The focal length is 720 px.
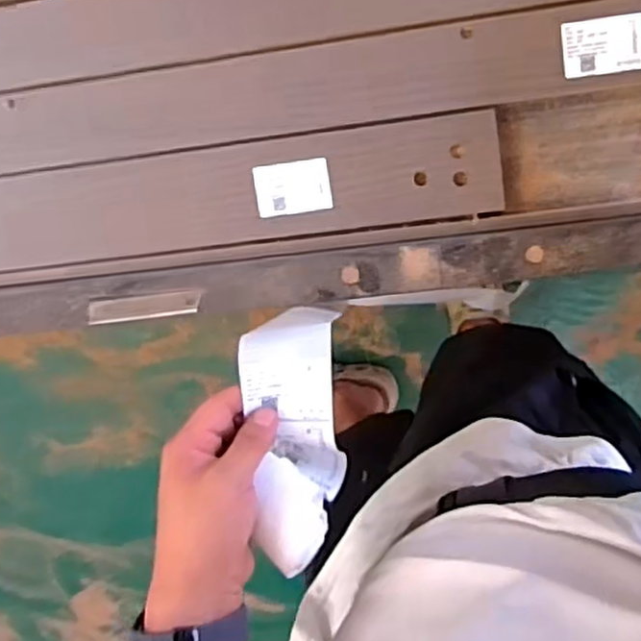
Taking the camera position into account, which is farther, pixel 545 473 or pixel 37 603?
pixel 37 603

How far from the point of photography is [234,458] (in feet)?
1.50

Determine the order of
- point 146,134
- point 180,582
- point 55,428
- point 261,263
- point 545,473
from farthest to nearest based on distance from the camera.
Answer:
1. point 55,428
2. point 146,134
3. point 261,263
4. point 545,473
5. point 180,582

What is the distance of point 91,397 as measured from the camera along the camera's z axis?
1572 millimetres

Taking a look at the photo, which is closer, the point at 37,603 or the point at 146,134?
the point at 146,134

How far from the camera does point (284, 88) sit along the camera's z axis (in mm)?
590

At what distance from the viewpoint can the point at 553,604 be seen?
376mm

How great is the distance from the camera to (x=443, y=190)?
55.2cm

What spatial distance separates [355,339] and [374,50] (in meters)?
0.91

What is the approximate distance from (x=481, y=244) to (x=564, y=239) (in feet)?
0.20

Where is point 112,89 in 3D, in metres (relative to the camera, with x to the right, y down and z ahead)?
(-0.175, -0.197, 0.622)

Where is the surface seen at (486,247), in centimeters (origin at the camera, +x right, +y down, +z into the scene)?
(12.7, -5.6, 53.4)

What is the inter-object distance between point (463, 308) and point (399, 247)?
2.378 ft

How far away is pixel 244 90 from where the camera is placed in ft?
1.97

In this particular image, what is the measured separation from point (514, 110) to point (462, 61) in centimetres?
5.6

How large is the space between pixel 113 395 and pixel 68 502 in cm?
24.0

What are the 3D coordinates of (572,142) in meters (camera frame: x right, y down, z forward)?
(0.195, -0.138, 0.533)

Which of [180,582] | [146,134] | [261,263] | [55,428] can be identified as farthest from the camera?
[55,428]

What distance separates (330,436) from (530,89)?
0.976 ft

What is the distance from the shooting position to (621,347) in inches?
52.03

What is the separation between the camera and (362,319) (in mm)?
1412

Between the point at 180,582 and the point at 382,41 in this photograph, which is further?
the point at 382,41

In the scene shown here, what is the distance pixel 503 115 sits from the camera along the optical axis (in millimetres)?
546
